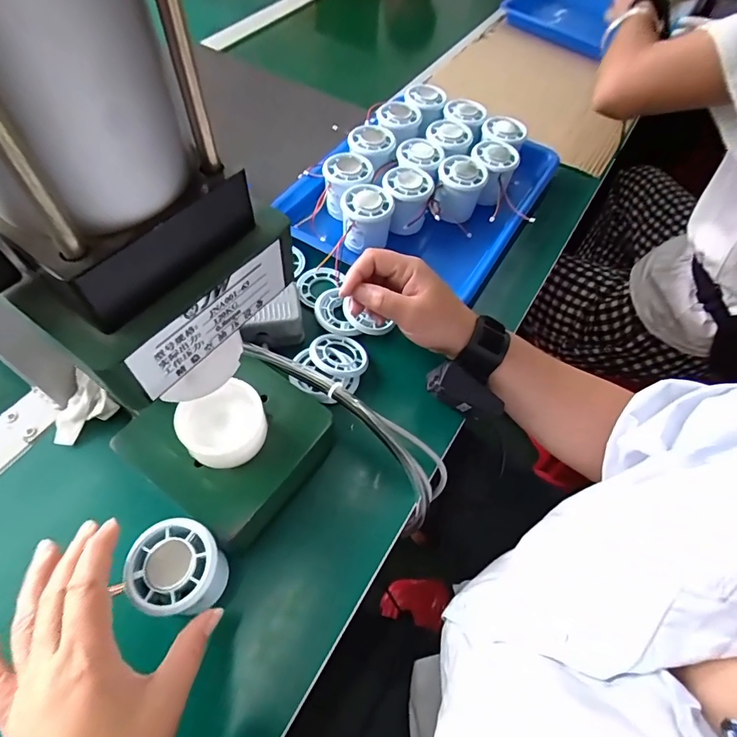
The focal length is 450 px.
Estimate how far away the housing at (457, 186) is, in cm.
52.8
